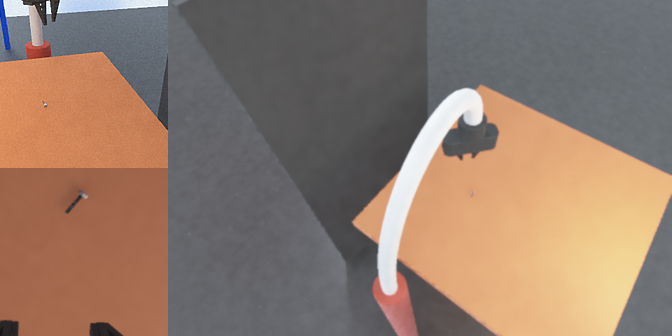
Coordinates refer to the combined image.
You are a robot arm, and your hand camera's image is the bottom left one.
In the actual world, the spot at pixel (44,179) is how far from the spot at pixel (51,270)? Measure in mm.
88
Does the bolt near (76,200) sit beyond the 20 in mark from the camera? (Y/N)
N
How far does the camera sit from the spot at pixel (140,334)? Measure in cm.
37.2
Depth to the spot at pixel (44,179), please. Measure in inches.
11.5
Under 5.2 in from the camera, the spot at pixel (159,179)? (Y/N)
N
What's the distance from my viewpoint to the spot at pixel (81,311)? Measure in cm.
35.1
